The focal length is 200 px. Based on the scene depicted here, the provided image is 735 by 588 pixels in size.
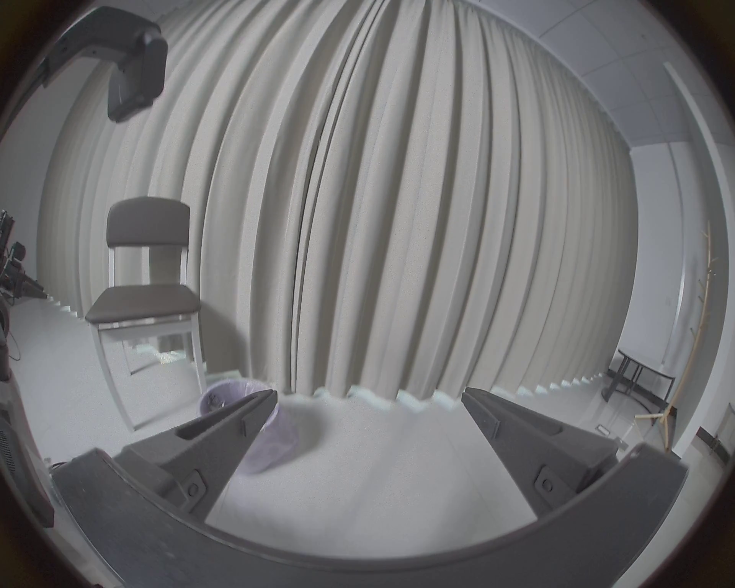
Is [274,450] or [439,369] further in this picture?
[439,369]

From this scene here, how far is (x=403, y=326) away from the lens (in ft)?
2.617

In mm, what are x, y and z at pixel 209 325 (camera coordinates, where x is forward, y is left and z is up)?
(713, 686, -135)

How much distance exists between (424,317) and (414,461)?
22.42 inches

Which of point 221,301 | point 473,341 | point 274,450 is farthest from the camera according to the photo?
point 473,341

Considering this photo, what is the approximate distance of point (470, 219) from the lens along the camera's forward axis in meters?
0.716

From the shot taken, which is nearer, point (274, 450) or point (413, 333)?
point (274, 450)

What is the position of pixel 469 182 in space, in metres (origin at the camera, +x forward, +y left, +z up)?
(0.691, -0.417, 0.454)

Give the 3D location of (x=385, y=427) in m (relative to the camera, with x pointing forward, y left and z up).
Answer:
(0.740, -0.077, -0.563)

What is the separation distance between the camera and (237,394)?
1.639ft

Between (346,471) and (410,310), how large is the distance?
2.058 feet

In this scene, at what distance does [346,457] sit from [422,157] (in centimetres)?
115.6

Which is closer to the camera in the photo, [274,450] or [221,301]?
[274,450]

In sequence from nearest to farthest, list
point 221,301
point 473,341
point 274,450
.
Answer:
point 274,450 → point 221,301 → point 473,341

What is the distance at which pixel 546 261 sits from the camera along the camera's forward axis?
2.702 feet

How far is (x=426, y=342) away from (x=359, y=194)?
0.667 meters

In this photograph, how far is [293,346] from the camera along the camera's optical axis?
76.3 centimetres

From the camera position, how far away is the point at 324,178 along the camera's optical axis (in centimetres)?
63.2

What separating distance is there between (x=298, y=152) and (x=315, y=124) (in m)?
0.124

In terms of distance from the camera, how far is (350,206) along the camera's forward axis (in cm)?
71.8

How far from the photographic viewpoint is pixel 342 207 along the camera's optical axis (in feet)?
2.293

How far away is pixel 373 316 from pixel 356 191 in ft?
1.653

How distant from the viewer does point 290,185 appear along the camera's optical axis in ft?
2.129
